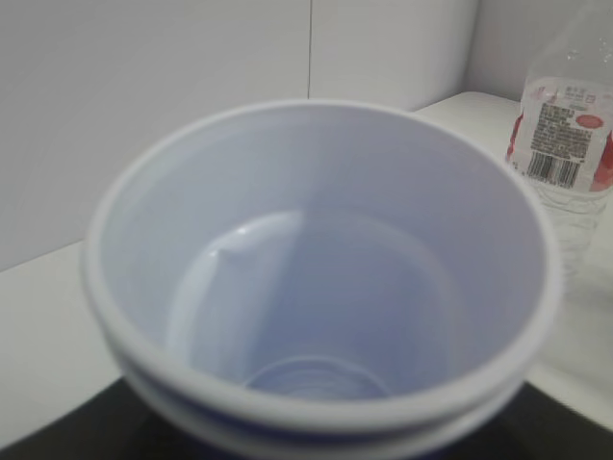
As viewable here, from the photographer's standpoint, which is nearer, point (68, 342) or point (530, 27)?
point (68, 342)

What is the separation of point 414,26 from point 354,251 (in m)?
0.553

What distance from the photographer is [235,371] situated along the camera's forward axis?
0.410 feet

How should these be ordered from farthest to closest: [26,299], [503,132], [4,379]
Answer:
[503,132]
[26,299]
[4,379]

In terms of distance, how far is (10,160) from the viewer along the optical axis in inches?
12.56

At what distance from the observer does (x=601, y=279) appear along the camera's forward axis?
368 millimetres

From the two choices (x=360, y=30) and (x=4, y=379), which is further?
(x=360, y=30)

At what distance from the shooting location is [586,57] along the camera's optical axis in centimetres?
19.7

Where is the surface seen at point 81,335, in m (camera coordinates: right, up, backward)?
(-0.141, -0.066, -0.302)

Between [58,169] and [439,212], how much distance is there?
0.320 m

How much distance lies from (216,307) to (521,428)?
0.068m

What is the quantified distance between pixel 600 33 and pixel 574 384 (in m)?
0.197

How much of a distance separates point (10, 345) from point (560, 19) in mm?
731

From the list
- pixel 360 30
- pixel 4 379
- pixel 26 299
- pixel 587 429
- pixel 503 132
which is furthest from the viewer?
pixel 503 132

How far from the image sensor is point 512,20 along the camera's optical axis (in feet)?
2.269

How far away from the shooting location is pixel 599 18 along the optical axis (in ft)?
0.653

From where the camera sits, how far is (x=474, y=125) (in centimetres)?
64.5

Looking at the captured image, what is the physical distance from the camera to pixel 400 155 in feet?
0.355

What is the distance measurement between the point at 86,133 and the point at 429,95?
0.508 m

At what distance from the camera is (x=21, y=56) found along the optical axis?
0.976 ft

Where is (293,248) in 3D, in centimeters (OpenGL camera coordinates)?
(-0.4, -0.5, -12.3)

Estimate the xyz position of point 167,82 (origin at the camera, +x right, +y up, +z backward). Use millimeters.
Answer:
(-111, 119, -378)

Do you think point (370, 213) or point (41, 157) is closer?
point (370, 213)
